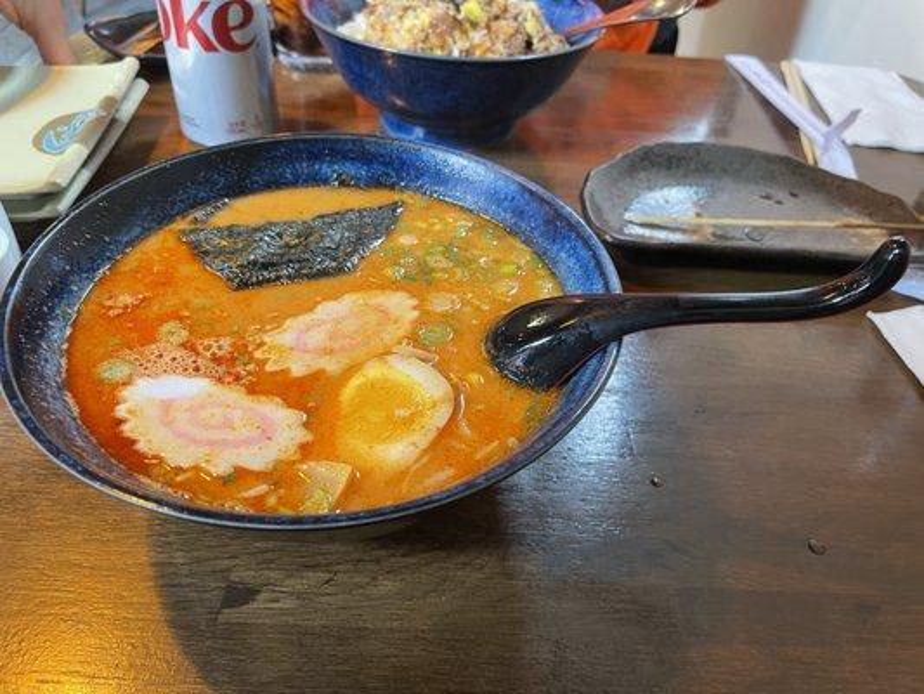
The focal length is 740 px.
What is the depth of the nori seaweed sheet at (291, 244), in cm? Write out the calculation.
Edges: (181, 237), (403, 209)
Actual size ≈ 9.0 cm
Size in pixels = √((403 − 181)² + (237 − 209)²) = 224 px
Distance = focal length × actual size ÷ size in pixels = 740 × 9.0 ÷ 224 = 29.7 cm
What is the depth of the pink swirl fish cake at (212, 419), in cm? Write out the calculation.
Edges: (117, 403), (306, 441)
Actual size ≈ 5.9 cm
Size in pixels = √((306 − 117)² + (441 − 403)²) = 193 px
Distance = focal length × actual size ÷ size in pixels = 740 × 5.9 ÷ 193 = 22.6 cm
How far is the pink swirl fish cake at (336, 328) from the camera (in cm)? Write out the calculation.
Edges: (263, 366), (418, 302)
Actual size ≈ 5.9 cm
Size in pixels = √((418 − 263)² + (366 − 302)²) = 168 px
Distance = focal length × actual size ÷ size in pixels = 740 × 5.9 ÷ 168 = 26.0 cm
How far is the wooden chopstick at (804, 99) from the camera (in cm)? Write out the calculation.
Edges: (787, 59), (816, 163)
Actual size ≈ 7.7 cm
Size in pixels = √((816 − 787)² + (163 − 59)²) = 108 px
Distance = focal length × actual size ÷ size in pixels = 740 × 7.7 ÷ 108 = 52.8 cm
